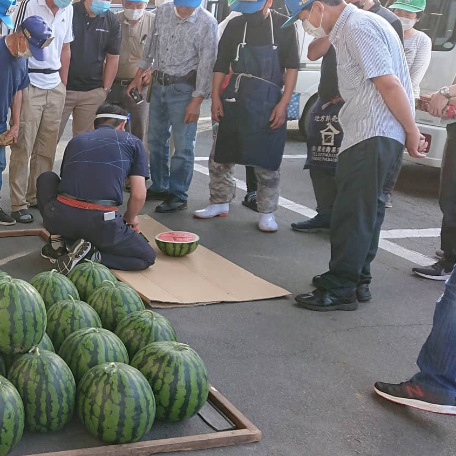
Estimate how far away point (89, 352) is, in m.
3.150
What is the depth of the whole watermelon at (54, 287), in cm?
365.4
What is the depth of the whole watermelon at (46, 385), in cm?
291.8
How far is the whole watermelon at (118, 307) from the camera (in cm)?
363.9
